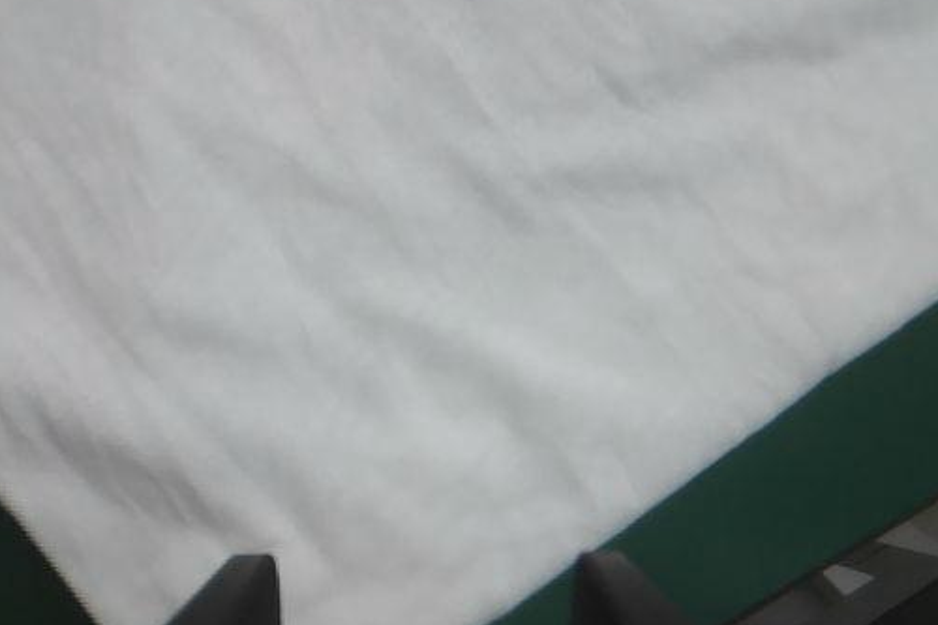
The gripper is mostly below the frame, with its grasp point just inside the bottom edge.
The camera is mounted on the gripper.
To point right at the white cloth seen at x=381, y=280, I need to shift 1.0 cm left and 2.1 cm up.
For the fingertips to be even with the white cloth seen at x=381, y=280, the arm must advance 9.1 cm.
